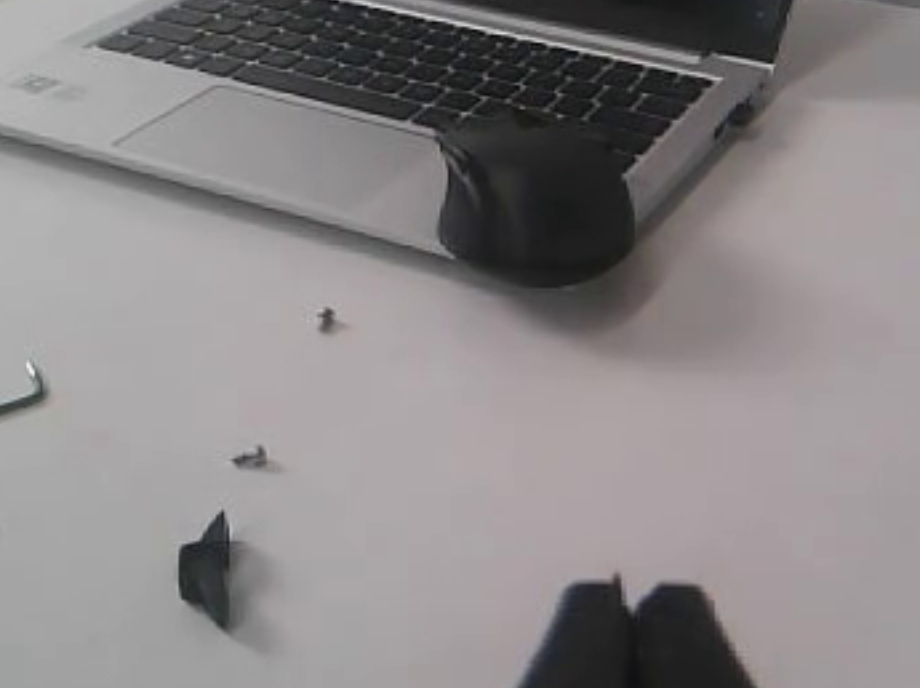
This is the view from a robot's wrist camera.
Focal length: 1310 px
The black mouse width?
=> 6.4 centimeters
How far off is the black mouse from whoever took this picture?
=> 44.0 centimeters
